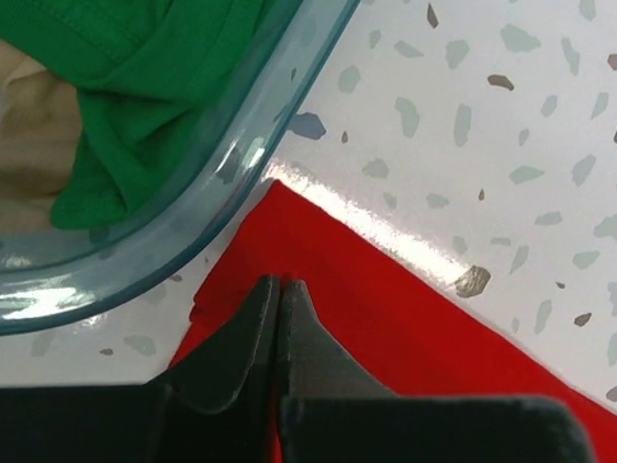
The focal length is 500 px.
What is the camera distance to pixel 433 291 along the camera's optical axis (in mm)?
235

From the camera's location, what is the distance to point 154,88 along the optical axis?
152mm

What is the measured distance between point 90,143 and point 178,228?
46mm

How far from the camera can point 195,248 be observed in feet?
0.426

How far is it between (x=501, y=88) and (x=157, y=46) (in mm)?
159

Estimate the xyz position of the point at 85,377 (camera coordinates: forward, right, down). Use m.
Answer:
(0.210, -0.093, 0.061)

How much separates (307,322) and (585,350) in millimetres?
212

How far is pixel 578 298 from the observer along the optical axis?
25.2 centimetres

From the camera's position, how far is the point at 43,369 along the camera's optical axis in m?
0.207

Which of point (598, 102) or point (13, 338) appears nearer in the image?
point (13, 338)

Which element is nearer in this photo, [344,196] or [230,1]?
[230,1]

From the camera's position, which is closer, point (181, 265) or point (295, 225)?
point (181, 265)

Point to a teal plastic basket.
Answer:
(277, 113)

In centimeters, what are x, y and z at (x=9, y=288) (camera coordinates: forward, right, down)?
(12.1, -7.3, 1.4)

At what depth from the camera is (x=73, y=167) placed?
6.18 inches

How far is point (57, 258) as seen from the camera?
12.9cm

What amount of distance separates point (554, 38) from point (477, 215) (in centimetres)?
9.3

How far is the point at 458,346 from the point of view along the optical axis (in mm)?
241
